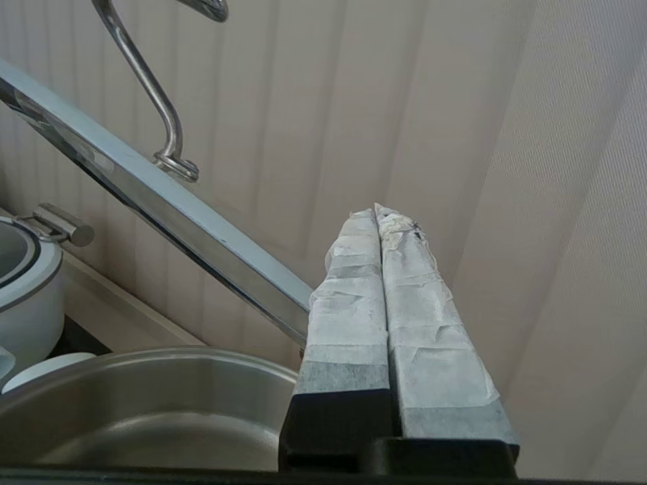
sensor-to-spot at pixel (629, 289) distance (inches)	9.9
distance camera to the spot at pixel (190, 389) (inches)	16.6
viewer distance to the spot at pixel (373, 182) (inches)	13.8
the spot at pixel (479, 314) distance from viewpoint (inches)	12.2
larger camera distance the spot at pixel (108, 402) or the spot at pixel (438, 67)	spot at pixel (108, 402)
depth of the spot at pixel (578, 44) (inches)	9.8
the spot at pixel (190, 389)–the spot at pixel (438, 67) distance (inches)	14.3
